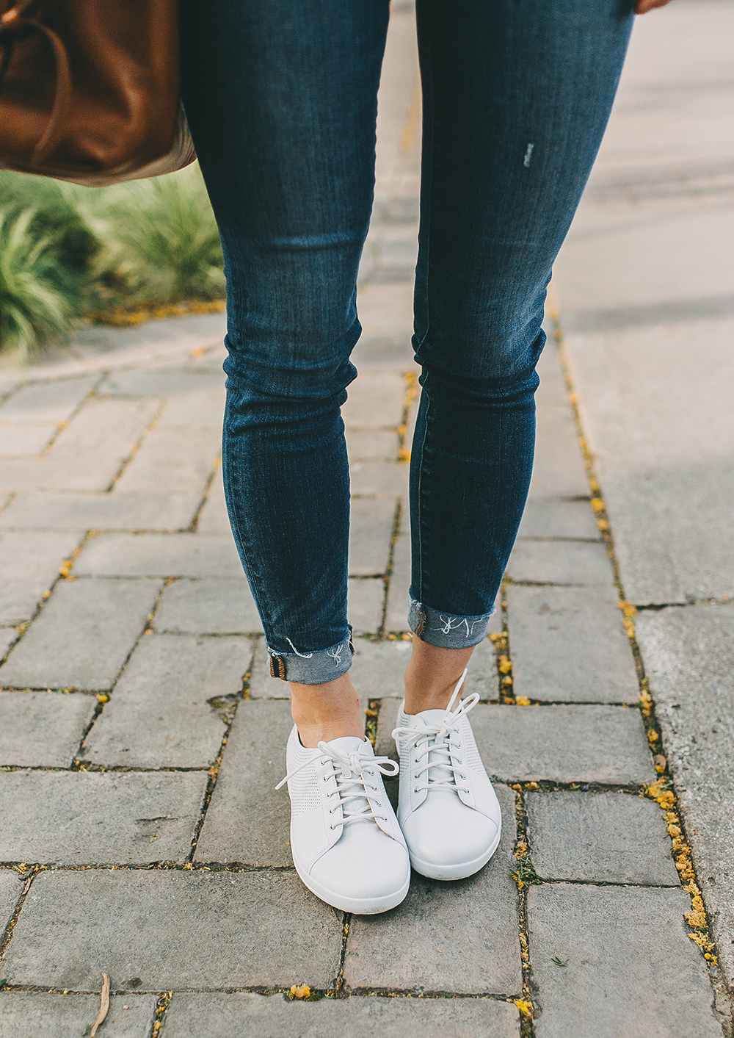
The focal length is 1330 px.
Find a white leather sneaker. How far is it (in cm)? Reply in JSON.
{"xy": [445, 791], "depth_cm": 132.2}
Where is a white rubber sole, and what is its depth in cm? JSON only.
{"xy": [352, 902], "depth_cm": 123.7}
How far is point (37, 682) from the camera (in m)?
1.559
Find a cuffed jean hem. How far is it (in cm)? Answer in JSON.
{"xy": [446, 627], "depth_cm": 133.2}
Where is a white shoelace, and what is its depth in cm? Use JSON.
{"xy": [437, 745], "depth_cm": 135.1}
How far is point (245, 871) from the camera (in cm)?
130.0
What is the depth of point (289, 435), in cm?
119.3
